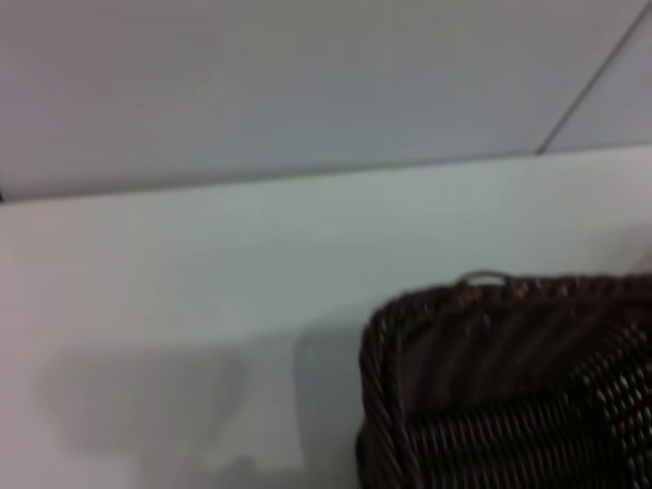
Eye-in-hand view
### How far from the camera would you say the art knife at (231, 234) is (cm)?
Not in the image.

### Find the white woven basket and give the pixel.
Not found.

### What's the depth to point (42, 220) (cm)?
38.3

